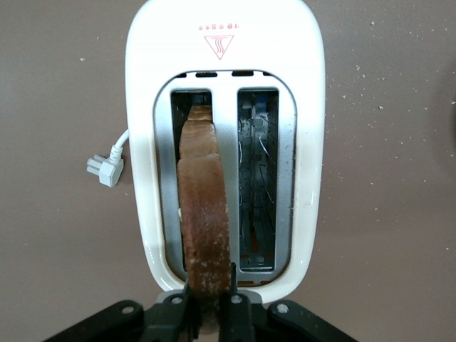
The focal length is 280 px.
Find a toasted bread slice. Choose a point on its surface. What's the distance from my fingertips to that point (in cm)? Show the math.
Where the fingertips would meet: at (213, 278), depth ~ 16.4 cm
Toasted bread slice: at (203, 214), depth ~ 11.4 cm
Ahead = object depth - fingertip depth = 11.4 - 16.4 = -5.0 cm
Right of the fingertips ~ -0.1 cm
Down from the fingertips ~ -4.6 cm
Distance = sqrt(ahead**2 + right**2 + down**2) = sqrt((-5.0)**2 + (-0.1)**2 + (-4.6)**2) = 6.8 cm
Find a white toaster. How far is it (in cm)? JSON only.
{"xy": [142, 107], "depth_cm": 16.8}
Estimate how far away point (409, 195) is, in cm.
35.0
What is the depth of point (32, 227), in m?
0.37
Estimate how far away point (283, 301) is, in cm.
11.2
